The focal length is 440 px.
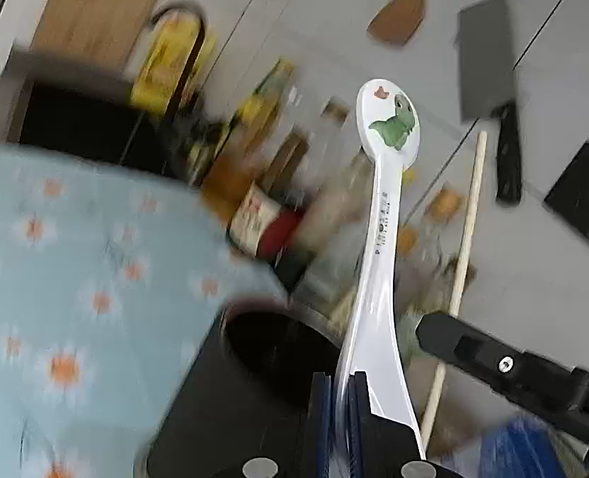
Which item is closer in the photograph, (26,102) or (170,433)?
(170,433)

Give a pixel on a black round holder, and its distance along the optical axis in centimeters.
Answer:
(262, 364), 29.4 centimeters

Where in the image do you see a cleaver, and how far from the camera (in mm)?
[489,88], 476 mm

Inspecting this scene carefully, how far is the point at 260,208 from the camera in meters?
0.623

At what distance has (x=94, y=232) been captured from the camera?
0.512 meters

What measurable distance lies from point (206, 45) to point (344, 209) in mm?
710

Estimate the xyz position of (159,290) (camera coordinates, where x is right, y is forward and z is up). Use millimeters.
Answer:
(-157, 490, -57)

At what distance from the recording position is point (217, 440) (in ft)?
0.706

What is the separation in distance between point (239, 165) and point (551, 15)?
1.662ft

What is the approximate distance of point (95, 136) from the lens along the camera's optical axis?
976 millimetres

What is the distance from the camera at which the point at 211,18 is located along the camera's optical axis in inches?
40.24

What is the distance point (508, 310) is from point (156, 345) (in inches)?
14.72

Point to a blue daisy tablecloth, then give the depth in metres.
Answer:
[43,300], 0.377 metres

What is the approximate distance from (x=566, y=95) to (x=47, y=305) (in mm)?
593

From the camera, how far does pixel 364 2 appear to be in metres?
0.697

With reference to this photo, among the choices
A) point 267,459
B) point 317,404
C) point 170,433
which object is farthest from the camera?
point 170,433

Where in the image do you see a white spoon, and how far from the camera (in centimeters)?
[386,173], 13.7 centimeters

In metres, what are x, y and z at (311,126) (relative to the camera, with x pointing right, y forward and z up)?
(0.022, 0.608, 0.161)

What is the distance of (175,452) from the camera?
241 mm

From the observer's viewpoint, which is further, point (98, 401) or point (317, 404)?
point (98, 401)

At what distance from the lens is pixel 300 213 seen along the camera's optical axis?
0.616 m
